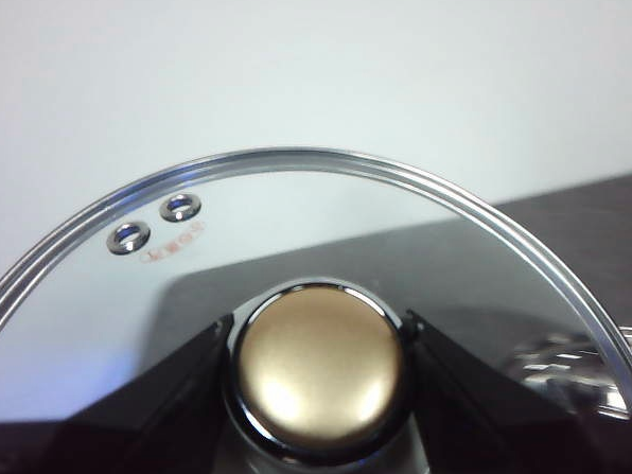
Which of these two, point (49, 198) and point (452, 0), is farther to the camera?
point (49, 198)

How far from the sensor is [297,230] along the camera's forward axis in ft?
2.62

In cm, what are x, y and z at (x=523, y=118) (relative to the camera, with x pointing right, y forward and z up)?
(34.3, 79.6, 19.7)

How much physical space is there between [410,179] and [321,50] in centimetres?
51.4

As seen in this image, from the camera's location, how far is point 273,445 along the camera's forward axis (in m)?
0.10

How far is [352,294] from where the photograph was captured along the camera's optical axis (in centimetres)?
12.0

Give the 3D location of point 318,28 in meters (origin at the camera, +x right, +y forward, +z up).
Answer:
(0.004, 0.683, 0.298)

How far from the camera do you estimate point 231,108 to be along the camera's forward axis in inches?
28.65

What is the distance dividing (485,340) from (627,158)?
528 millimetres

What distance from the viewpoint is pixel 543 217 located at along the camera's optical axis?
0.82 metres

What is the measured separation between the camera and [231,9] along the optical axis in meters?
0.66

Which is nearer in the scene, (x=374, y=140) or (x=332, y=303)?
(x=332, y=303)

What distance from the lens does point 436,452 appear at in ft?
0.36

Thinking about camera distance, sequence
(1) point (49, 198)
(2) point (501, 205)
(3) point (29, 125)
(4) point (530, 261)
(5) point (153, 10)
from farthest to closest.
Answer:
(2) point (501, 205)
(1) point (49, 198)
(3) point (29, 125)
(5) point (153, 10)
(4) point (530, 261)

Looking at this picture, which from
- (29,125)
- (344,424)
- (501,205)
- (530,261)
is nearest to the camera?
(344,424)

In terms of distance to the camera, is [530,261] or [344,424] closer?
[344,424]

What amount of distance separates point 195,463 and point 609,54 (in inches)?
34.34

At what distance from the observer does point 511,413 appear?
0.08 m

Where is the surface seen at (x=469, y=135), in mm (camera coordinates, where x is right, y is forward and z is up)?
(256, 803, 170)

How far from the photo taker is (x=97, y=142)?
2.380 ft

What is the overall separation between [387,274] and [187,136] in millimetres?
373

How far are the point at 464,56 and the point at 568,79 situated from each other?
0.596ft
